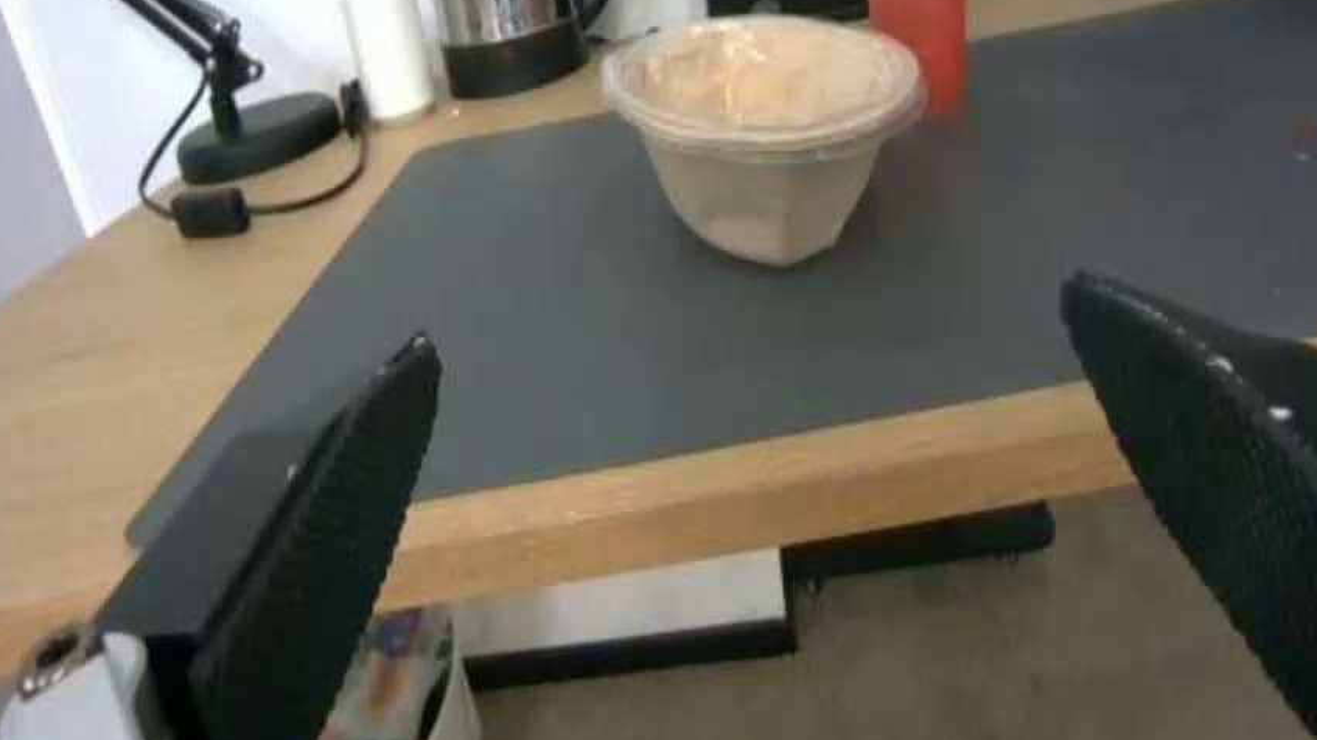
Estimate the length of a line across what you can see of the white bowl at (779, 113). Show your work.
True span ≈ 13.9 cm
Edges: (661, 185), (898, 42)
Span in pixels = √((898 - 661)² + (185 - 42)²) = 277 px
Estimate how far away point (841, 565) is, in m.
1.302
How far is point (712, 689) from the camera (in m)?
1.160
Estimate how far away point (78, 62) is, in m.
0.908
